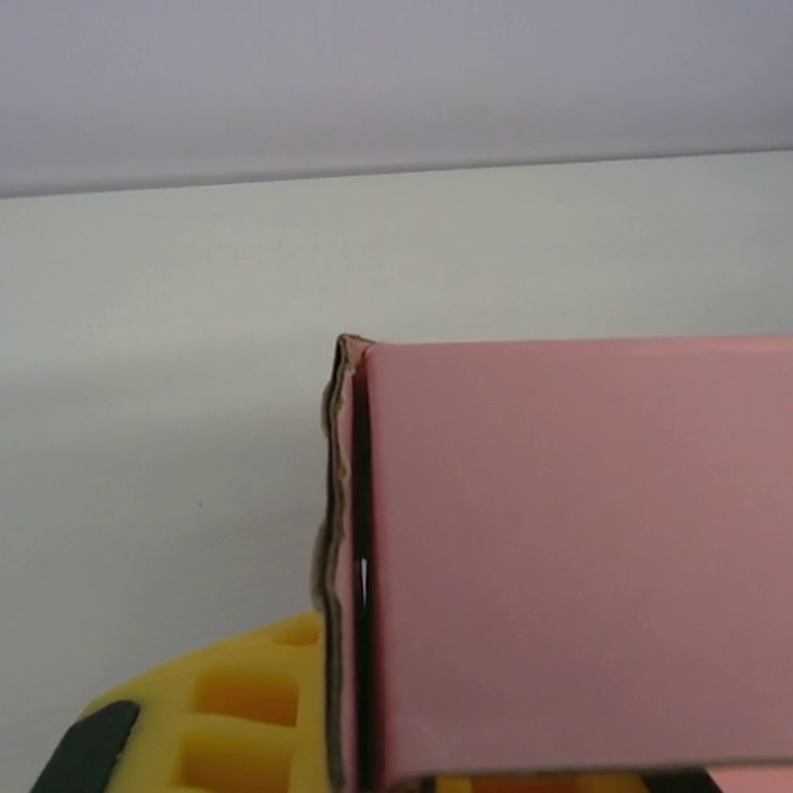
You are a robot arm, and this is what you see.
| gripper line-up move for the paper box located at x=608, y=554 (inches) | right by 0.8; up by 1.2 |
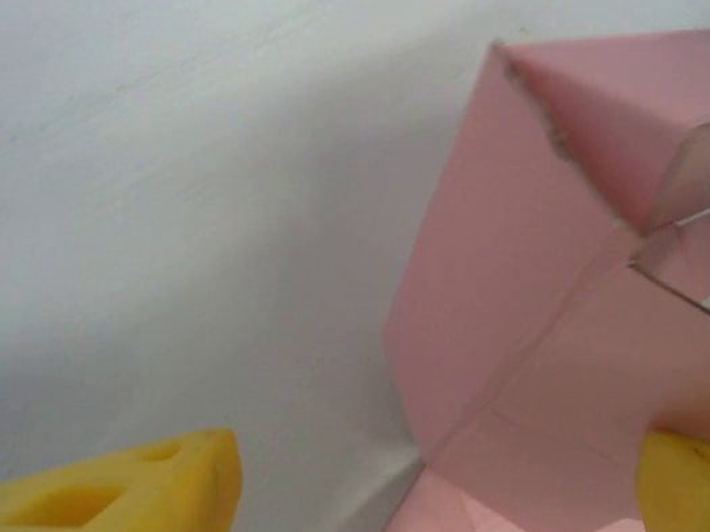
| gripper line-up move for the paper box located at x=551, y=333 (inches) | right by 0.7; up by 0.9 |
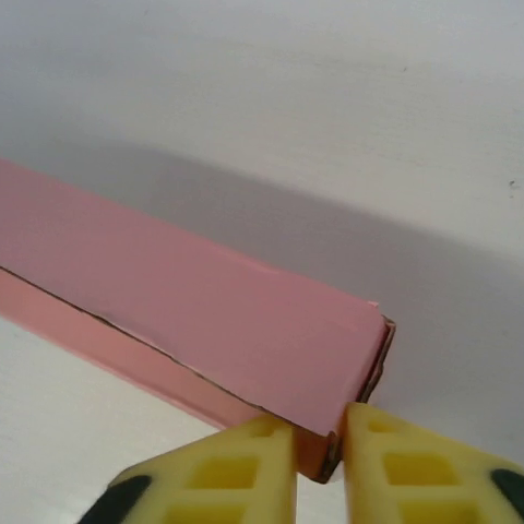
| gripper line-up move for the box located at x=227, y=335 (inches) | left by 0.8; up by 0.5 |
